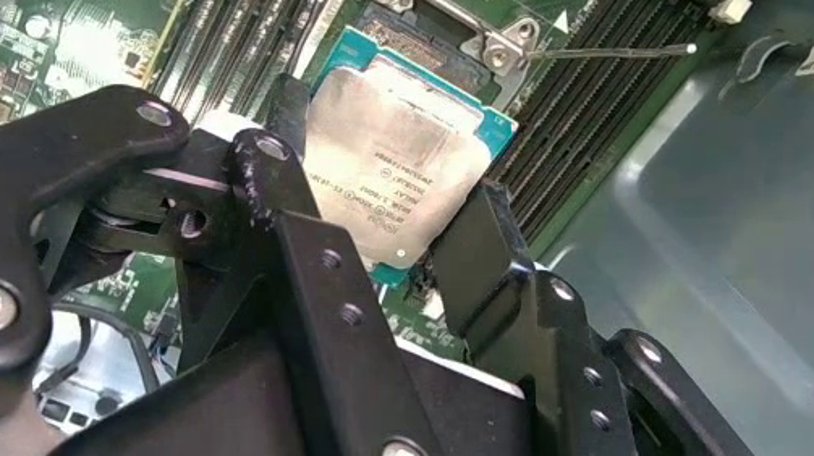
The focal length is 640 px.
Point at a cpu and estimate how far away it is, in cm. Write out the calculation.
Position in the image: (407, 156)
Opposite edges: (307, 115), (459, 207)
Size in the image = sqrt((459 - 307)^2 + (207 - 115)^2) = 178 px
Physical size: about 4.2 cm
Depth = focal length * physical size / size in the image = 640 * 4.2 / 178 = 15.1 cm
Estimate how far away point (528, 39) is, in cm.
22.6
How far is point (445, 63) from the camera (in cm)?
22.7
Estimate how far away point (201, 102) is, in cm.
23.3
